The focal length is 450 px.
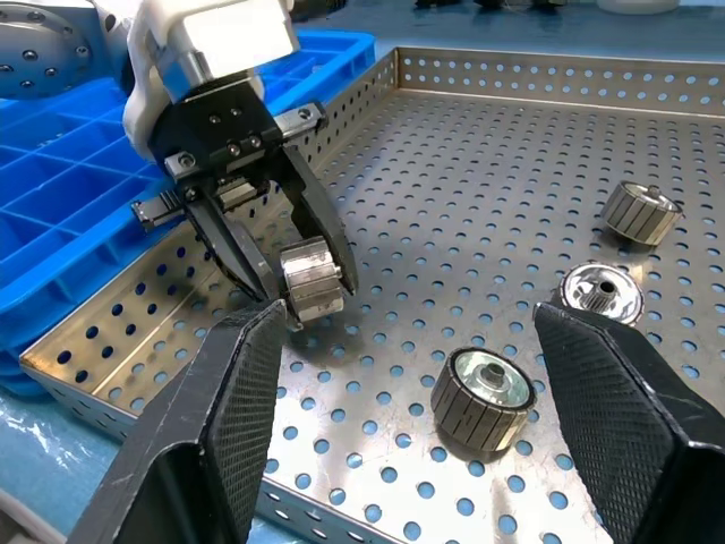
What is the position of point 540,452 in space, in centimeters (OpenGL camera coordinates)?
(7.2, -6.9, -16.8)

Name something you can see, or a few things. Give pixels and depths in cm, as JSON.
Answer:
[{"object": "held roller", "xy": [312, 279], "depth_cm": 19.5}]

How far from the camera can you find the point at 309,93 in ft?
1.082

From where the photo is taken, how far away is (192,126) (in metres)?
0.193

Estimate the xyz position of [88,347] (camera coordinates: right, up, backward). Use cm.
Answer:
(-11.7, -3.3, -19.7)

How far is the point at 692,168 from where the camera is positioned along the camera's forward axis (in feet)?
0.964

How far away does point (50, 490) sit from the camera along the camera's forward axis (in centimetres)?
16.8

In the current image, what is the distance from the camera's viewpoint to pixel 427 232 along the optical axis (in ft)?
0.884

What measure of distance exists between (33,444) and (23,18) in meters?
0.188

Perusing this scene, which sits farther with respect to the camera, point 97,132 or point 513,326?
point 97,132

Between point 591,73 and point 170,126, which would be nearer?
point 170,126

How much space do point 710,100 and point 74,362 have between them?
1.510 ft

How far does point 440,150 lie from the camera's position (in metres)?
0.343

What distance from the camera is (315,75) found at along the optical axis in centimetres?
34.8

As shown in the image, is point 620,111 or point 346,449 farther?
point 620,111

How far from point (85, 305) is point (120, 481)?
6.35 inches

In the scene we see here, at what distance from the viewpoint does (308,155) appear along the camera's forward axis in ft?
1.105

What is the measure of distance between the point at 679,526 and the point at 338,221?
184mm
